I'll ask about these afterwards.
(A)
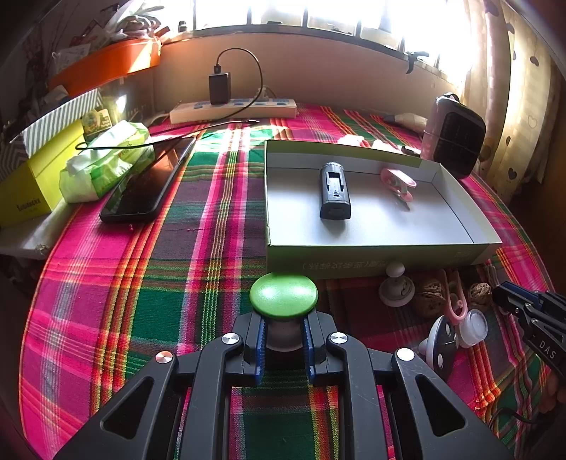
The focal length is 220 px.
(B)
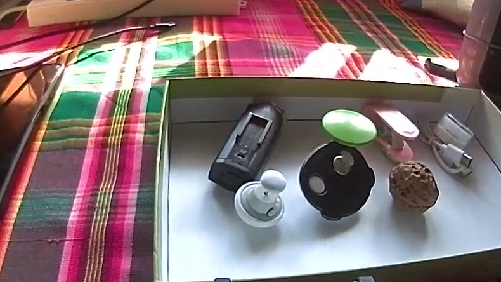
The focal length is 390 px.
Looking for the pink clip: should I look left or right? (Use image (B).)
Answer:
right
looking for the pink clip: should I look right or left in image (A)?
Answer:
right
